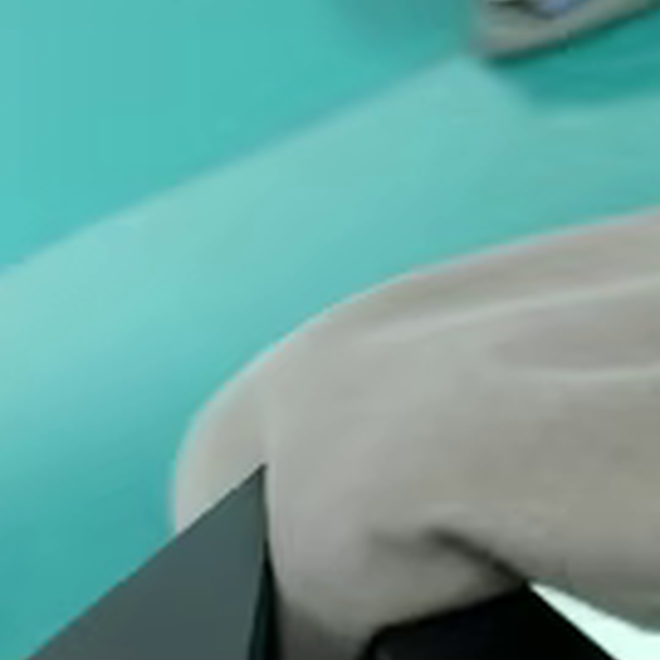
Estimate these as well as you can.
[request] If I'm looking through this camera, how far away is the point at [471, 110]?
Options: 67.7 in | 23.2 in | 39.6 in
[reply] 23.2 in
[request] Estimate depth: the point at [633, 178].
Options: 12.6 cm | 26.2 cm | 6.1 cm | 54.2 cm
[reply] 54.2 cm
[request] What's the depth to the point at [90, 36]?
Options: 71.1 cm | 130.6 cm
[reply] 71.1 cm
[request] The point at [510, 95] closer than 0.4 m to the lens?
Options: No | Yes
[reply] No
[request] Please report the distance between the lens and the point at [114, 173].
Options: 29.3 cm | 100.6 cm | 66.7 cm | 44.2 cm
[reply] 66.7 cm
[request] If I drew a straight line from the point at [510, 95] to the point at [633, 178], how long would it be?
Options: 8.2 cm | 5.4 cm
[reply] 8.2 cm
